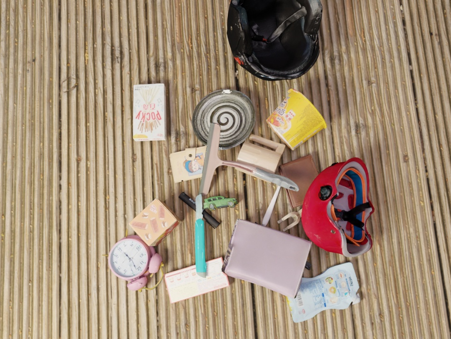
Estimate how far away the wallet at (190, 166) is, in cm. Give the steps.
Endpoints: (187, 148), (187, 180)
Physical size ~ 8.8 cm
Size in pixels = 180 - 148 = 32 px
Focal length ~ 430 px
Depth = focal length * physical size / size in pixels = 430 * 8.8 / 32 = 118.3 cm
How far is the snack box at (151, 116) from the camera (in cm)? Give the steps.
Endpoints: (148, 83), (148, 141)
Physical size ~ 15.6 cm
Size in pixels = 141 - 83 = 58 px
Depth = focal length * physical size / size in pixels = 430 * 15.6 / 58 = 115.7 cm
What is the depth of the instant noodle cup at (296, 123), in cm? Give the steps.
Endpoints: (288, 89), (326, 128)
Physical size ~ 14.2 cm
Size in pixels = sqrt((326 - 288)**2 + (128 - 89)**2) = 54 px
Depth = focal length * physical size / size in pixels = 430 * 14.2 / 54 = 113.1 cm
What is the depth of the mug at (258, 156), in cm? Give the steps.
Endpoints: (241, 147), (280, 160)
Physical size ~ 11.0 cm
Size in pixels = sqrt((280 - 241)**2 + (160 - 147)**2) = 41 px
Depth = focal length * physical size / size in pixels = 430 * 11.0 / 41 = 115.4 cm
